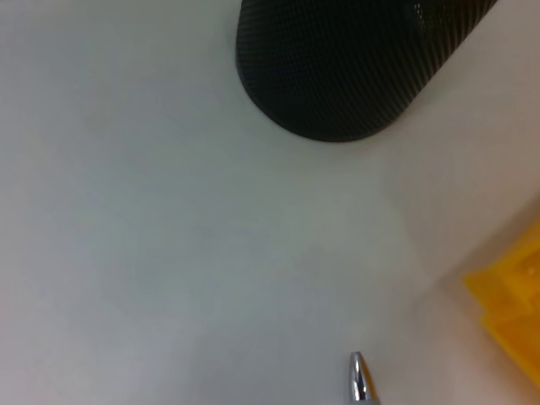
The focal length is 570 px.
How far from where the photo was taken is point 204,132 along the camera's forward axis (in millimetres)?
233

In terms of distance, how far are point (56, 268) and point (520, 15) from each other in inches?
9.03

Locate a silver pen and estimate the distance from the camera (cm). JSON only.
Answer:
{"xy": [363, 394], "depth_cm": 21.0}

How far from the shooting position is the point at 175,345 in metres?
0.209

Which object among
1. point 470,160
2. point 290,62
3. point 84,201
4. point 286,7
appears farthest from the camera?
point 470,160

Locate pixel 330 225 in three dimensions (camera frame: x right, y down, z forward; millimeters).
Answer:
(24, 9, 229)

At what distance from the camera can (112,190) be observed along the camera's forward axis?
0.726ft

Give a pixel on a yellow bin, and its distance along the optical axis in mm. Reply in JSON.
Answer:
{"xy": [530, 298], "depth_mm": 169}

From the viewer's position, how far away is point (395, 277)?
22.7 centimetres

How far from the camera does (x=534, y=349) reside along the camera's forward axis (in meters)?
0.186

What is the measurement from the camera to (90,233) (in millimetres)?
216

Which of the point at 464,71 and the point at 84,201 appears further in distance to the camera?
the point at 464,71

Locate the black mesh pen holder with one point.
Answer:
(345, 69)

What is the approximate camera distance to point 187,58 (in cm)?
24.1

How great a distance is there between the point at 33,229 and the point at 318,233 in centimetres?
10.7

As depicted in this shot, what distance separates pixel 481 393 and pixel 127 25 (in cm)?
20.2

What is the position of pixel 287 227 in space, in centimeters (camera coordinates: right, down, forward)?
(0.7, 1.0, 22.6)

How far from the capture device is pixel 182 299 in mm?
213

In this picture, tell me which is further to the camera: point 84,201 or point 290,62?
point 84,201

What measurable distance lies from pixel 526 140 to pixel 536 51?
45mm
